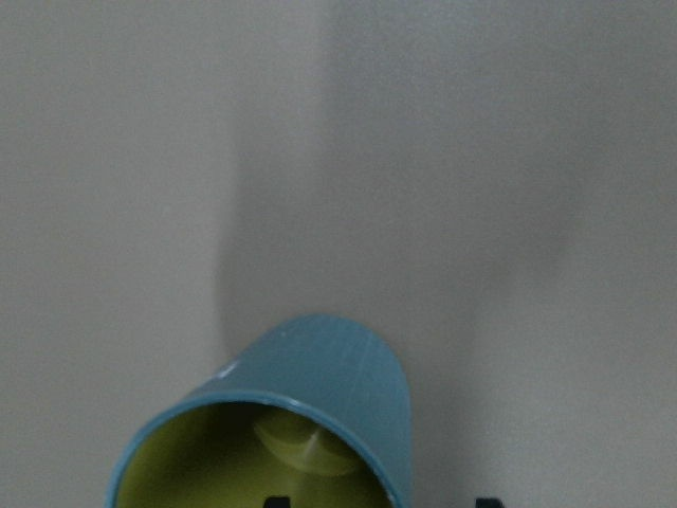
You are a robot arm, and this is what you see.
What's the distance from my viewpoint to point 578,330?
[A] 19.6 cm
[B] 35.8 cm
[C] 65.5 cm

A

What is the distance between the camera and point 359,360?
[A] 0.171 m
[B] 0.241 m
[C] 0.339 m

A

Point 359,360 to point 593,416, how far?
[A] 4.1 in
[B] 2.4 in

A

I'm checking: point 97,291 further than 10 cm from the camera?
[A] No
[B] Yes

B

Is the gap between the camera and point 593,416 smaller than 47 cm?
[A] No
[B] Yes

B

